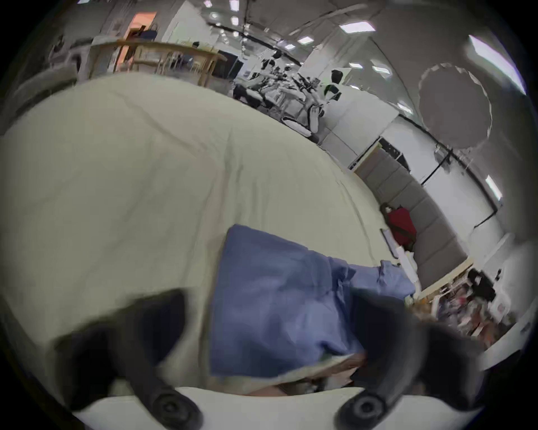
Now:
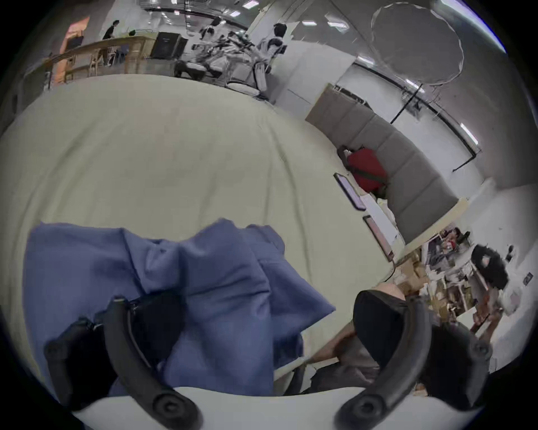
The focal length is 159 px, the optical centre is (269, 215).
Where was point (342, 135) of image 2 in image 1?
[385, 194]
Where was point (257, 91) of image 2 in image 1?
[309, 133]
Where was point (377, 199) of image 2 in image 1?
[405, 251]
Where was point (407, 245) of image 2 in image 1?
[422, 291]
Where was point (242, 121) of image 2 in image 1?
[328, 177]
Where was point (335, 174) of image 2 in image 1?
[381, 228]
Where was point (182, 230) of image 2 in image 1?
[338, 254]
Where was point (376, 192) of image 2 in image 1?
[406, 246]
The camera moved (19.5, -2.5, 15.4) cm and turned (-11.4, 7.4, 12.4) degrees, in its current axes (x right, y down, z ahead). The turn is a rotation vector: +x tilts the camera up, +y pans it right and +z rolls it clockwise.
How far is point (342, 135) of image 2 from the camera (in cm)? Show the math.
Match in image 1: (385, 194)
Lens distortion: too large to triangulate
Depth by eye ≈ 83.8 cm
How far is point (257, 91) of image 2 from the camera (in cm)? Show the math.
Match in image 1: (309, 133)
Lens distortion: too large to triangulate
Depth by eye ≈ 188.9 cm
